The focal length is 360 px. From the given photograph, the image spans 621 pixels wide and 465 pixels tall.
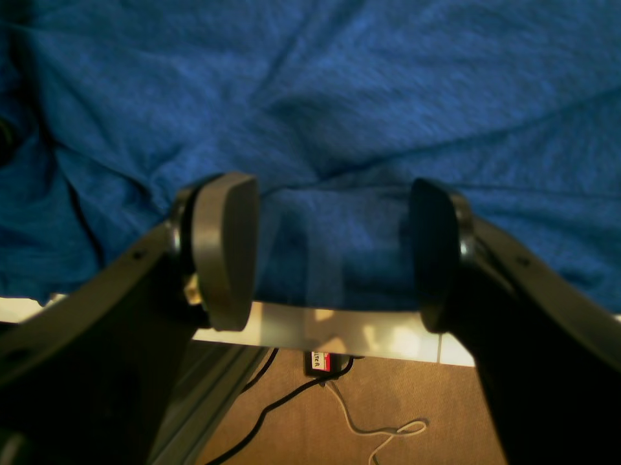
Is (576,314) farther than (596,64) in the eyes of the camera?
No

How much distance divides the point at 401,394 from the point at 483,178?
0.972 m

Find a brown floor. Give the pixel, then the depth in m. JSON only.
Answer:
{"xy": [405, 394], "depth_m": 0.988}

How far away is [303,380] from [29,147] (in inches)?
38.62

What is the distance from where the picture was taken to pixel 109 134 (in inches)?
7.59

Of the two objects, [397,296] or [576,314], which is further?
[397,296]

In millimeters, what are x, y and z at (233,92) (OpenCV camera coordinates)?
(-39, -71, 183)

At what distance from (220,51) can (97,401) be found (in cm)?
17.1

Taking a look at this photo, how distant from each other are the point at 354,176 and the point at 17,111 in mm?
181

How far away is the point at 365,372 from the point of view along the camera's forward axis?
0.999 meters

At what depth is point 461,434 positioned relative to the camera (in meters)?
0.977

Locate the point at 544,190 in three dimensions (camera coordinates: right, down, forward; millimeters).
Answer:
(113, -20, 164)

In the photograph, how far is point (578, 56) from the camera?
0.494 ft

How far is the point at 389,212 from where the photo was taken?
177mm

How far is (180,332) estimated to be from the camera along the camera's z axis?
90 millimetres

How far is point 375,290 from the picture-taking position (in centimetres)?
18.5

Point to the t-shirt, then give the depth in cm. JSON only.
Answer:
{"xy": [368, 130], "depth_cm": 17.0}

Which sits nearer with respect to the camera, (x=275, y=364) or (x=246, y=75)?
(x=246, y=75)

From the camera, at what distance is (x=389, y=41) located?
16.7 centimetres
